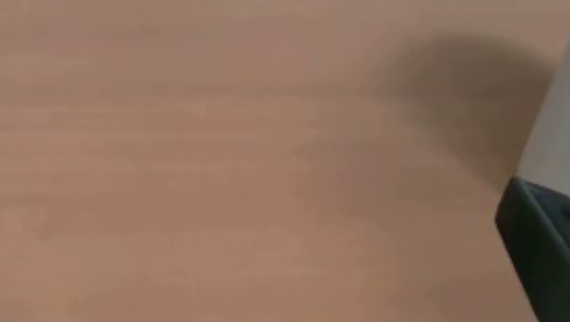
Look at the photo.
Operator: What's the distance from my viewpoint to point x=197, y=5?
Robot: 74.1 cm
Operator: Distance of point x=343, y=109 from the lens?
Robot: 60.5 cm
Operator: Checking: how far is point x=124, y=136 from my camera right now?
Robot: 55.3 cm
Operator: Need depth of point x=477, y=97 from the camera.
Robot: 63.7 cm
